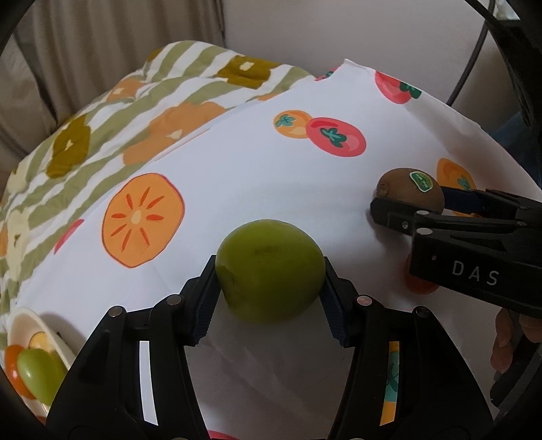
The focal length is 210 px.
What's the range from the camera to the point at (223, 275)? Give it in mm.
Depth: 84 millimeters.
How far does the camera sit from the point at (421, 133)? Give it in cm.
Maybe 20.3 centimeters.
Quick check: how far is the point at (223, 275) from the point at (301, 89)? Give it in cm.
I'd say 24.7 centimeters.
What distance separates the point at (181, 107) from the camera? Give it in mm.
Roughly 490 millimeters from the viewpoint.
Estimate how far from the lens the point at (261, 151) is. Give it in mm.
Looks like 177 millimeters.
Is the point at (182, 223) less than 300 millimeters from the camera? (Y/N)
Y
